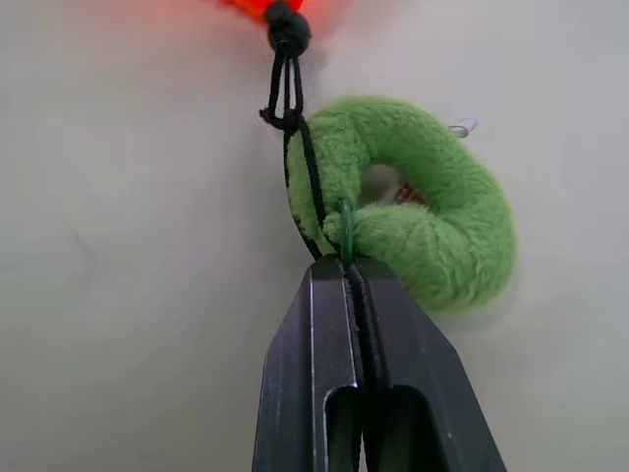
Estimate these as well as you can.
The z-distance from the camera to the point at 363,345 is 2.6 inches.
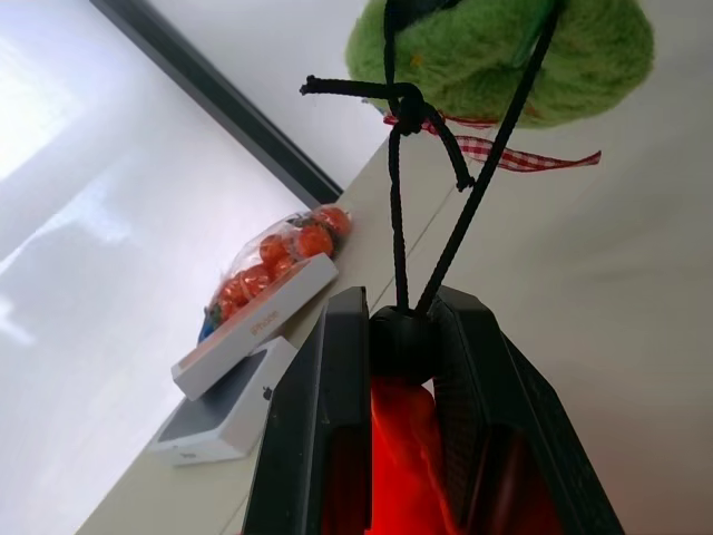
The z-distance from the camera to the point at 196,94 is 35.3 inches.
